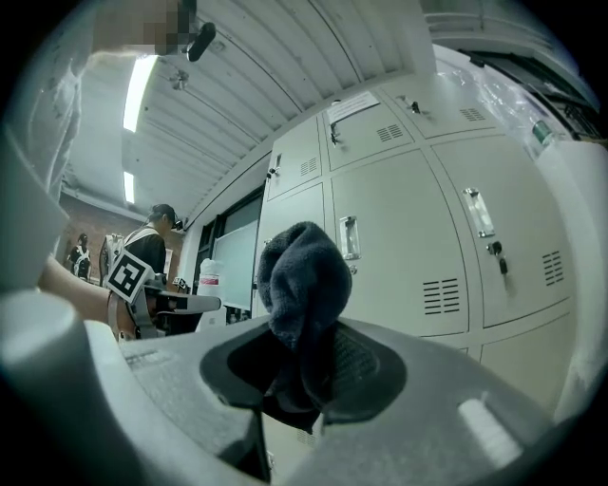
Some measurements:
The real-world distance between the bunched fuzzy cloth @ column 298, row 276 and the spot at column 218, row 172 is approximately 2.9 metres.
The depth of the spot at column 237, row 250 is 2.2 metres.
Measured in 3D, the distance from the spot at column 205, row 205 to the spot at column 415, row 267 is 3.6 metres.
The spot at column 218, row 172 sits 2.2 metres from the camera.
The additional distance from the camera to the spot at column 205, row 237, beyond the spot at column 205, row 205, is 0.5 metres.
